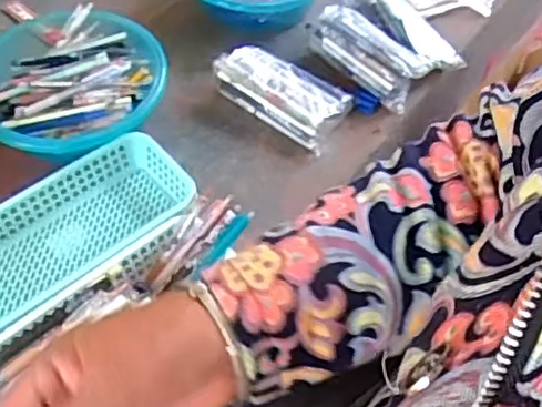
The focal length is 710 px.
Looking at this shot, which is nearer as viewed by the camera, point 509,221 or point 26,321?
point 509,221

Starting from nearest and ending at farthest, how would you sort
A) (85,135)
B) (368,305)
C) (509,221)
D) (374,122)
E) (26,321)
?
(509,221), (368,305), (26,321), (85,135), (374,122)

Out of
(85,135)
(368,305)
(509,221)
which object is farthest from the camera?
(85,135)

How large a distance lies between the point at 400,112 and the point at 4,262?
0.512 meters

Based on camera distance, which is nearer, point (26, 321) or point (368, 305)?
point (368, 305)

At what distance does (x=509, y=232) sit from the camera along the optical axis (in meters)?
0.267

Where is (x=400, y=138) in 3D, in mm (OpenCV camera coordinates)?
(168, -85, 914)

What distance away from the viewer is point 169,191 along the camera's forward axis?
82.4 centimetres

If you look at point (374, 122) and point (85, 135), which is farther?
point (374, 122)

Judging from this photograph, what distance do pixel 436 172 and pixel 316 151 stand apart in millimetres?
500

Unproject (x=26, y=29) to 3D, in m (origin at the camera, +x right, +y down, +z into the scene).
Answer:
(-0.333, -0.237, 0.964)

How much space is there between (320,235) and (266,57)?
592 millimetres

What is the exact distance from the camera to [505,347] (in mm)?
175

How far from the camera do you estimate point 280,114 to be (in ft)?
2.900

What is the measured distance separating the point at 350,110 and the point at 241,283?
59.6 cm

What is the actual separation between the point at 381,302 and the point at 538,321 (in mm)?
186

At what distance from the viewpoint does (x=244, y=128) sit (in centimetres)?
89.8

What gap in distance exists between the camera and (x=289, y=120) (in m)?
0.881

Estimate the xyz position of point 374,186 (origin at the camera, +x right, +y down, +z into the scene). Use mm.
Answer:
(55, -9, 374)

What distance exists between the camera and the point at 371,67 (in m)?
0.900

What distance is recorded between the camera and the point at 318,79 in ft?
3.009

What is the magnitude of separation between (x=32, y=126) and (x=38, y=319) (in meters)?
0.241

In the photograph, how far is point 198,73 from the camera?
3.128ft
